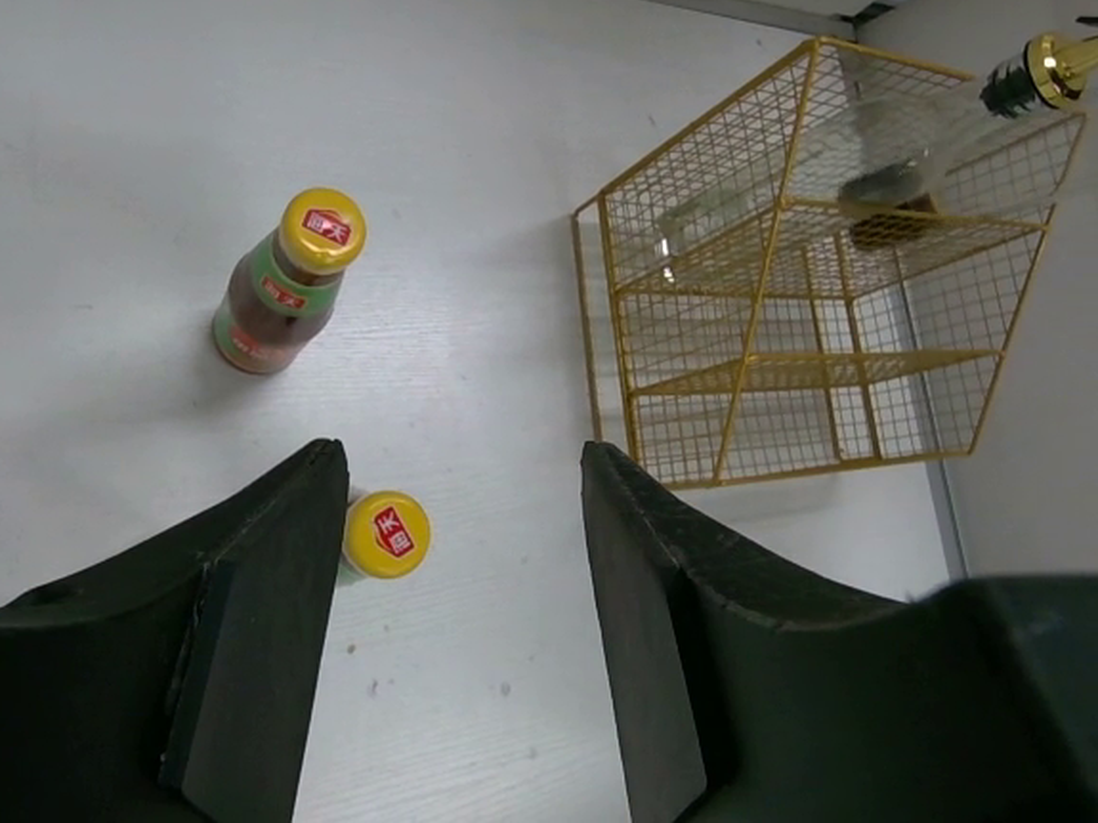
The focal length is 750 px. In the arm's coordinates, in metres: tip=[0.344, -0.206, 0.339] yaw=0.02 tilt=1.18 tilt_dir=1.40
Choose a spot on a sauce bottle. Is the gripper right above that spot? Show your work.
Sauce bottle: at (285, 283)
Where the gripper would land: (242, 528)
Error right in the image: about -0.010 m (measured in the arm's xy plane; from this camera angle, the point appears right of the landing spot)
Error up in the image: about 0.096 m
Image right, in the arm's axes = (cos(yaw), sin(yaw)) = (cos(0.02), sin(0.02)) = (1.000, 0.020)
Image up, in the arm's axes = (-sin(yaw), cos(yaw)) = (-0.020, 1.000)
Move = error right * image right + error up * image up = -0.010 * (1.000, 0.020) + 0.096 * (-0.020, 1.000) = (-0.012, 0.096) m
Target = tip + move = (0.344, -0.206) + (-0.012, 0.096) = (0.332, -0.110) m
Length of the move = sqrt((-0.012)^2 + 0.096^2) = 0.097 m
Lined up (within 0.02 m)? 0.097 >= 0.02, so no
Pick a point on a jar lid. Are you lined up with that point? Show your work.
Jar lid: at (323, 230)
Where the gripper would land: (242, 528)
Error right in the image: about -0.003 m
Error up in the image: about 0.106 m
Image right, in the arm's axes = (cos(yaw), sin(yaw)) = (cos(0.02), sin(0.02)) = (1.000, 0.020)
Image up, in the arm's axes = (-sin(yaw), cos(yaw)) = (-0.020, 1.000)
Move = error right * image right + error up * image up = -0.003 * (1.000, 0.020) + 0.106 * (-0.020, 1.000) = (-0.005, 0.106) m
Target = tip + move = (0.344, -0.206) + (-0.005, 0.106) = (0.339, -0.100) m
Length of the move = sqrt((-0.005)^2 + 0.106^2) = 0.106 m
Lined up (within 0.02 m)? 0.106 >= 0.02, so no
